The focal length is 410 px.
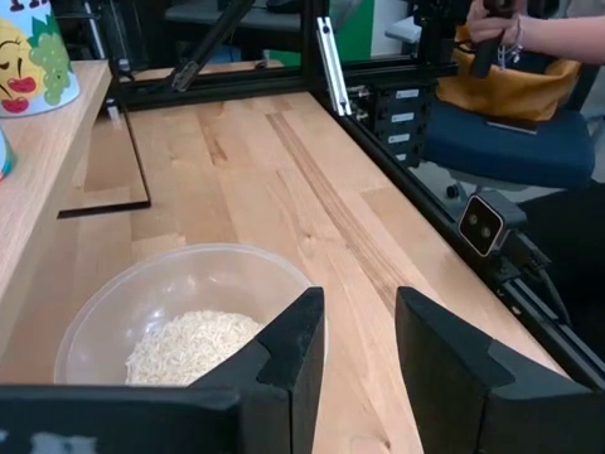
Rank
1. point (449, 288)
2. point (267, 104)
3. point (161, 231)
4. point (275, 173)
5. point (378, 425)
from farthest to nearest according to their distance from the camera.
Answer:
point (267, 104) > point (275, 173) > point (161, 231) > point (449, 288) > point (378, 425)

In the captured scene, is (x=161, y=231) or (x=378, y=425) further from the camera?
(x=161, y=231)

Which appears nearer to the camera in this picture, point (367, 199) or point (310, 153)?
point (367, 199)

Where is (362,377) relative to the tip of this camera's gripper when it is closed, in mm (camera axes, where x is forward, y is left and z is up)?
(201, -31, -95)

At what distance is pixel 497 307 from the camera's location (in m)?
0.359

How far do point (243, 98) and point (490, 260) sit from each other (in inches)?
19.44

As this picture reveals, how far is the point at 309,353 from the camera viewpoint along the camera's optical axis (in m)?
0.072

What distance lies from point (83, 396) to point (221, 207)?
0.447m

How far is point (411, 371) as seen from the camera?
8.9 centimetres

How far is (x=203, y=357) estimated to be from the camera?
31.1 centimetres

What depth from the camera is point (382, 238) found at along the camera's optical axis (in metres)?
0.438

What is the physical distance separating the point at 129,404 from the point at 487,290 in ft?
1.275

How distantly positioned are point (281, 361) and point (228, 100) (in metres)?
0.683

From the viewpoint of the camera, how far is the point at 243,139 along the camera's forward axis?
605mm

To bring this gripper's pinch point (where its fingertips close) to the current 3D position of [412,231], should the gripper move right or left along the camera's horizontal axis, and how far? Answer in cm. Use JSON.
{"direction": "right", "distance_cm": 10.7}

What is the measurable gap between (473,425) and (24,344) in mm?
375

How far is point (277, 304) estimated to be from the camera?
33.7 centimetres

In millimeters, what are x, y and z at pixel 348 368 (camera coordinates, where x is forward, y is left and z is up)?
(315, -36, -110)

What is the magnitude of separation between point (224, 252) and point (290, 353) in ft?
0.946

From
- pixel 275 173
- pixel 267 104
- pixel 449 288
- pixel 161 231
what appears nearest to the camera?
pixel 449 288

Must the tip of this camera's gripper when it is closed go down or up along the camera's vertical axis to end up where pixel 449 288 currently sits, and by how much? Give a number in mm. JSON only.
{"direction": "down", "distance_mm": 38}

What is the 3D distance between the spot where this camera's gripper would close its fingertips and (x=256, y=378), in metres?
0.054

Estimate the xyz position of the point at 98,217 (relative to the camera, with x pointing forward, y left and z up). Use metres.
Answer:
(0.455, 0.223, 0.010)

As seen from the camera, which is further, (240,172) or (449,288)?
(240,172)

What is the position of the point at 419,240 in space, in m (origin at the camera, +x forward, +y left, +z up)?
(0.434, -0.126, -0.014)

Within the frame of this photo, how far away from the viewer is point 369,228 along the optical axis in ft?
1.480

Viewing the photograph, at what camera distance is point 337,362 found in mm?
319
